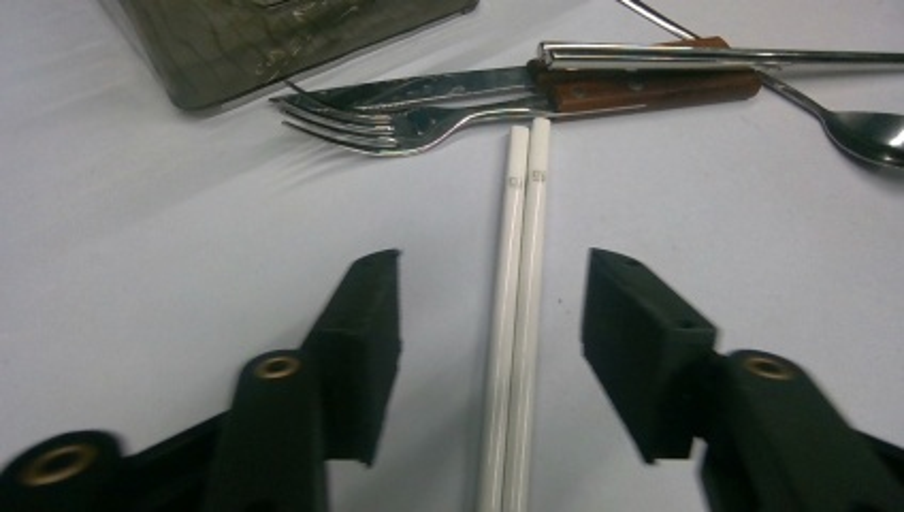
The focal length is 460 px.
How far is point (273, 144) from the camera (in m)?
0.174
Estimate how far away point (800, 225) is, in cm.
17.4
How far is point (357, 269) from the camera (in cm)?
9.3
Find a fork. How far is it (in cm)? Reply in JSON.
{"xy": [386, 133], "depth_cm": 17.7}
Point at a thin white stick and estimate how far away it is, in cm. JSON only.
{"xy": [517, 487], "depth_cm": 12.1}
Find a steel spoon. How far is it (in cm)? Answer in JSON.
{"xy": [864, 133], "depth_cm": 19.3}
